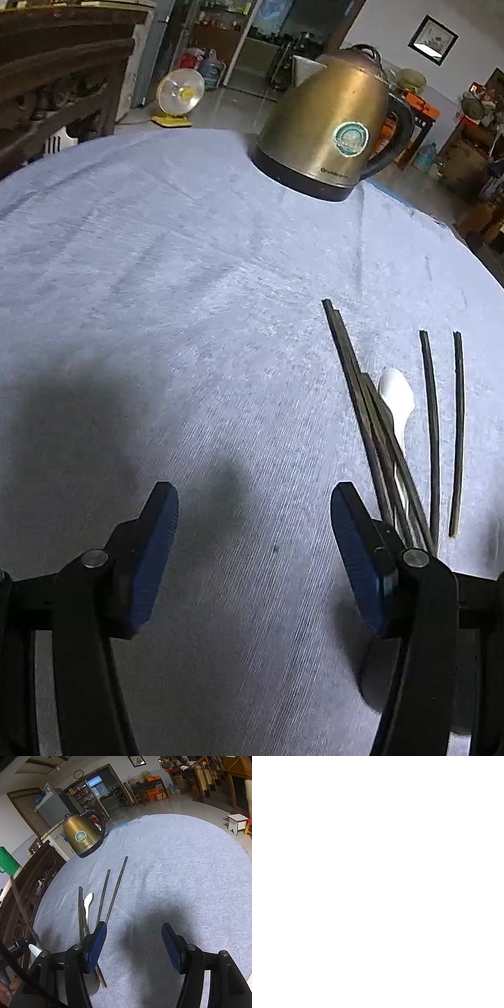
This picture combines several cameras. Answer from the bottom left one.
1. Compute the depth of the brass electric kettle located at <83, 837> in camera coordinates.
19.7 inches
2. What's the range from the camera to the surface at <125, 838>?
18.9 inches
3. Depth to the metal utensil holder located at <94, 983>, please.
5.9 inches
